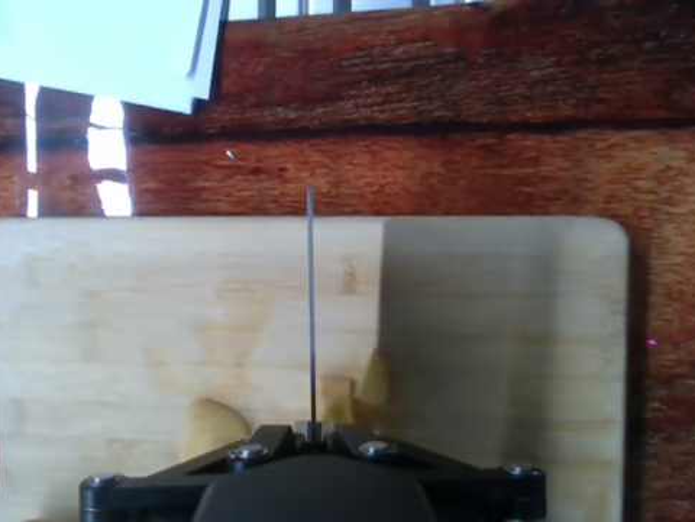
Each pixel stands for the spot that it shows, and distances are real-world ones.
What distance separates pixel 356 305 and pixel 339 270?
2.0 centimetres

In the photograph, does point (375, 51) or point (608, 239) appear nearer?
point (608, 239)

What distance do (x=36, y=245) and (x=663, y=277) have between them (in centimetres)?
32.3

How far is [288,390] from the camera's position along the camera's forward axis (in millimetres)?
338

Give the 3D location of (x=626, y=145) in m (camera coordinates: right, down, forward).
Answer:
(0.136, -0.056, 0.325)

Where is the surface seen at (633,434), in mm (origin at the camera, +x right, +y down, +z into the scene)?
(143, 87, 336)

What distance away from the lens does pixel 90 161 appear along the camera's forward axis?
35.9 cm

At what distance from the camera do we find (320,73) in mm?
339

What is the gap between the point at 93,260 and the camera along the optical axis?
345 millimetres

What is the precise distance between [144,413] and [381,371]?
13.1 cm

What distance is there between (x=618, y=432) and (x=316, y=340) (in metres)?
0.152

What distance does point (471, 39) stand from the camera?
1.080 feet

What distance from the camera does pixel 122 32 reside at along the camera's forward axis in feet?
1.143

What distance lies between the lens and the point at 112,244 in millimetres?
343

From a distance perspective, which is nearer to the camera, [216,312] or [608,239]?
[608,239]

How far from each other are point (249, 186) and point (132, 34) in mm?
103

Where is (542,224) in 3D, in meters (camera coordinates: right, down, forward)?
(0.093, -0.018, 0.317)

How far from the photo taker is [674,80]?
31.9 cm

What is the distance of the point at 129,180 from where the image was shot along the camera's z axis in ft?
1.171

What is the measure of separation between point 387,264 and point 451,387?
69 millimetres
